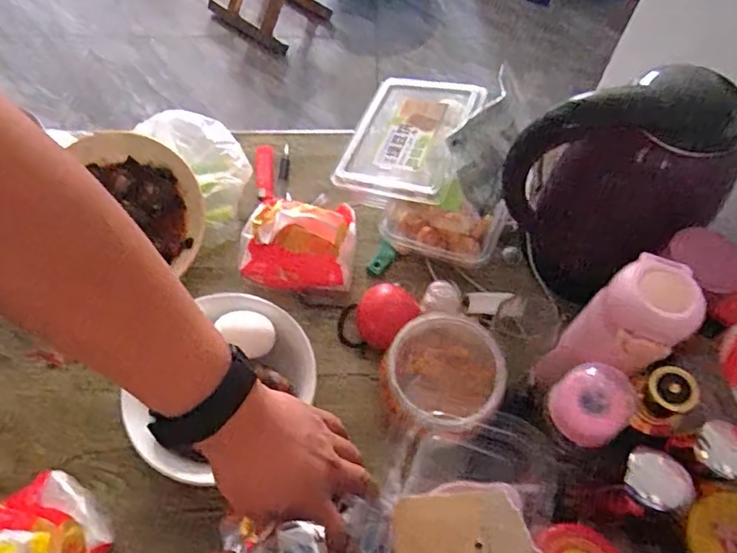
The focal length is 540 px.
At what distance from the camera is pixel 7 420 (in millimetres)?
533

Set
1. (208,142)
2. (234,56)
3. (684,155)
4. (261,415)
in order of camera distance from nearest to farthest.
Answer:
1. (261,415)
2. (684,155)
3. (208,142)
4. (234,56)

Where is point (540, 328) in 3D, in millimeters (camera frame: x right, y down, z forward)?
(182, 55, 575)

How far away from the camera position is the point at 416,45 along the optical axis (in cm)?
153.9

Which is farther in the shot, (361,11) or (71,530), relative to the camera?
(361,11)

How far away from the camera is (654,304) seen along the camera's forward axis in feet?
1.20

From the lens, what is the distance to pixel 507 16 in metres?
1.50

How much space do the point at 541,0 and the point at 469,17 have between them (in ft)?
0.66

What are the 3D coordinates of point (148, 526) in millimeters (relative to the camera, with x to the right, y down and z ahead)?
(-198, 225, 490)

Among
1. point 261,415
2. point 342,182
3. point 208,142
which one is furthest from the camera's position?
point 208,142

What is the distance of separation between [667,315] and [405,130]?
12.10 inches

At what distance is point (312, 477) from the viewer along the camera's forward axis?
1.246ft

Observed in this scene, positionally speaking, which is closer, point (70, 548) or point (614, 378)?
point (614, 378)

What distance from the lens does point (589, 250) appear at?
1.788 ft

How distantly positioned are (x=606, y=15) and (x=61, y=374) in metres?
1.54

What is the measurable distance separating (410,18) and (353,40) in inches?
7.10

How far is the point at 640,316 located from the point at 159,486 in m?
0.44

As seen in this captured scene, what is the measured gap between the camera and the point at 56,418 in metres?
0.54

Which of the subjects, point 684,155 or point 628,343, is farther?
point 684,155

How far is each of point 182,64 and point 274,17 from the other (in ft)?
0.97

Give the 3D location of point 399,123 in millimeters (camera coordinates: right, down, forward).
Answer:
(32, -158, 561)

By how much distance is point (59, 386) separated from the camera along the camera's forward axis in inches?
21.69

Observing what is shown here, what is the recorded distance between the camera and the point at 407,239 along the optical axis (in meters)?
0.57
